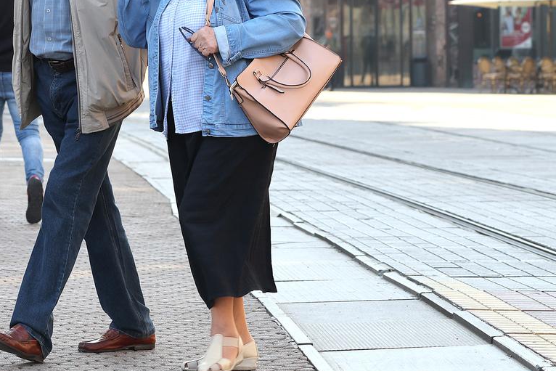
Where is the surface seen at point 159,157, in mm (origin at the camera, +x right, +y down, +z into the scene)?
(-1199, -278, 16117)

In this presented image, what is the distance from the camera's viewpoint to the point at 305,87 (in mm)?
5413

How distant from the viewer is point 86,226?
572 centimetres

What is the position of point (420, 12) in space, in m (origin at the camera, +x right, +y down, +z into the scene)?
(3.74, -4.53, 41.84)

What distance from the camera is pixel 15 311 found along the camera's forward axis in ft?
18.5

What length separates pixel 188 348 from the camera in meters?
6.07

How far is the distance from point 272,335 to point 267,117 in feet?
4.06

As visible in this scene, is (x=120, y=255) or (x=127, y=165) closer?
(x=120, y=255)

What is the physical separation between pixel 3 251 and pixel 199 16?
12.0 ft

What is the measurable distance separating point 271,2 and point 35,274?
1278 millimetres

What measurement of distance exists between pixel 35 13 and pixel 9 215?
5024 millimetres

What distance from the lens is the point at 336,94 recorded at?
3693cm

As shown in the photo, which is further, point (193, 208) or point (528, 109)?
point (528, 109)

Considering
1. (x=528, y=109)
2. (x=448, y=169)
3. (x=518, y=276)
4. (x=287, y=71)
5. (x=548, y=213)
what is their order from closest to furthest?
(x=287, y=71) < (x=518, y=276) < (x=548, y=213) < (x=448, y=169) < (x=528, y=109)

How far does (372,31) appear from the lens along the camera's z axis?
41856 millimetres

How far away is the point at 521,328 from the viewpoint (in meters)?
6.25

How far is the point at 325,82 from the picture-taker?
5395mm

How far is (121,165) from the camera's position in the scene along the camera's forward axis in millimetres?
15128

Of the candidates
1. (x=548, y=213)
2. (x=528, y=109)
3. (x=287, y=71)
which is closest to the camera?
(x=287, y=71)

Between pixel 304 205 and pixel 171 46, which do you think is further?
pixel 304 205

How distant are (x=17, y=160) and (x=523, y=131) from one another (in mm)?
7270

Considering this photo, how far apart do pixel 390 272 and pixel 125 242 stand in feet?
6.60

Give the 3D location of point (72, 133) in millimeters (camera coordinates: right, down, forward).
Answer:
(-737, -185, 5726)
